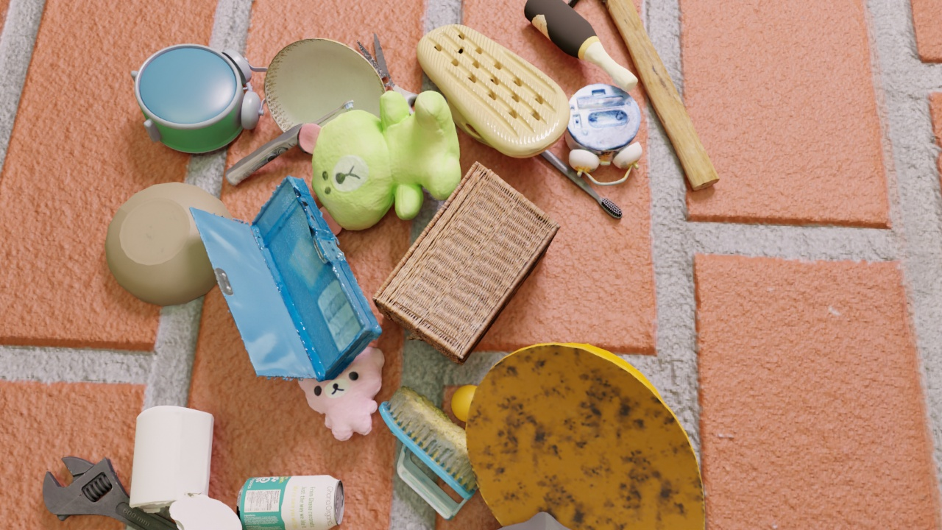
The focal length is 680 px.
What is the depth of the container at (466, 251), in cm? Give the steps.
Edge pixels: (520, 193), (413, 337)
Real size ≈ 19.6 cm
Apparent size = sqrt((520 - 413)^2 + (337 - 193)^2) = 179 px
Depth = focal length * real size / apparent size = 680 * 19.6 / 179 = 74.5 cm
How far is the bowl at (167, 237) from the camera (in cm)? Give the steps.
Edge pixels: (113, 217), (230, 217)
Real size ≈ 13.8 cm
Apparent size = 230 - 113 = 117 px
Depth = focal length * real size / apparent size = 680 * 13.8 / 117 = 80.2 cm
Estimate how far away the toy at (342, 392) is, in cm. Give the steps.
Edge pixels: (304, 395), (384, 356)
Real size ≈ 9.6 cm
Apparent size = sqrt((384 - 304)^2 + (395 - 356)^2) = 89 px
Depth = focal length * real size / apparent size = 680 * 9.6 / 89 = 73.3 cm
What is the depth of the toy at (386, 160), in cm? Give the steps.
Edge pixels: (311, 163), (460, 163)
Real size ≈ 17.0 cm
Apparent size = 460 - 311 = 149 px
Depth = focal length * real size / apparent size = 680 * 17.0 / 149 = 77.6 cm
